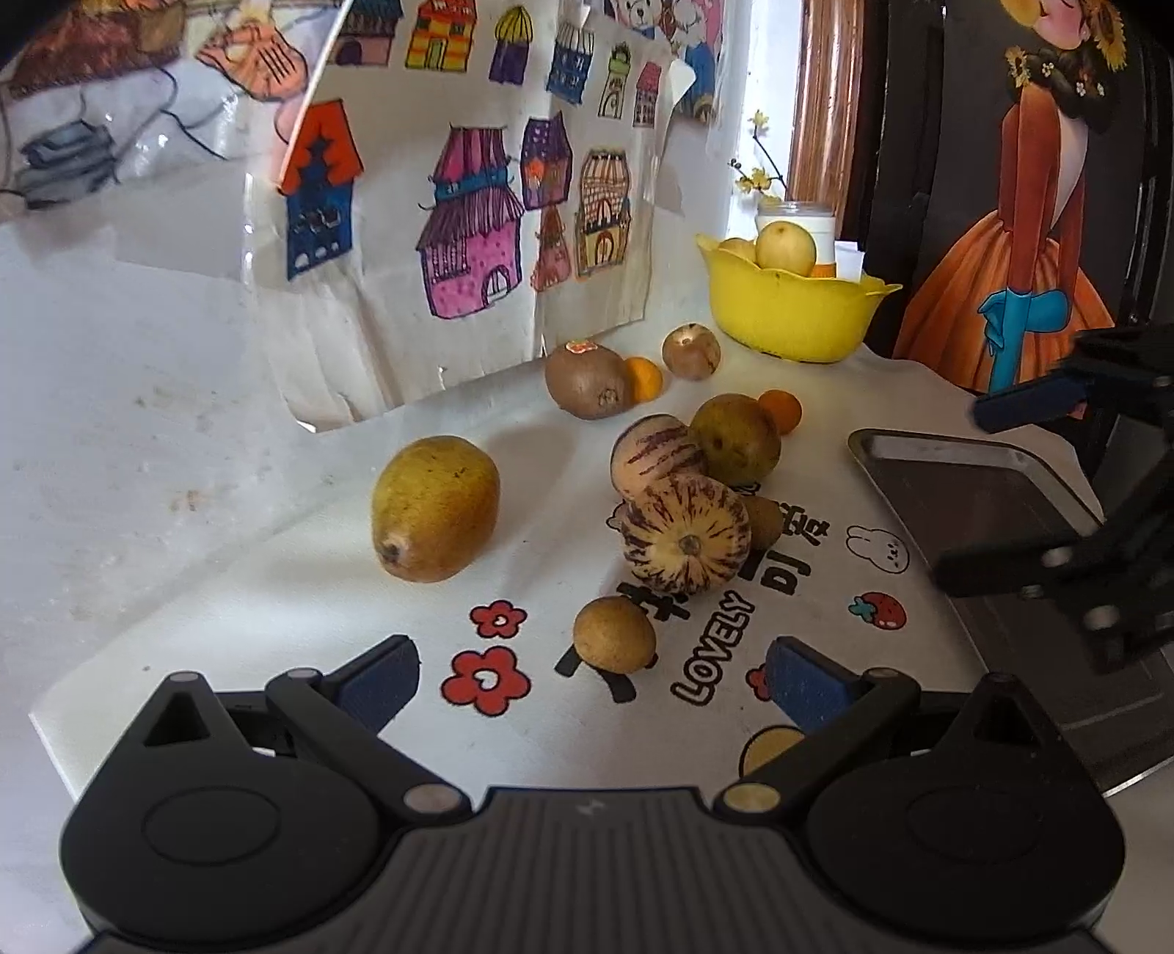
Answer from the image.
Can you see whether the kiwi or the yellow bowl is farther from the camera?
the yellow bowl
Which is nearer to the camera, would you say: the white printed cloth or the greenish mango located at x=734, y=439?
the white printed cloth
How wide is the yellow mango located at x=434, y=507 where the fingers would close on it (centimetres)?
around 5 centimeters
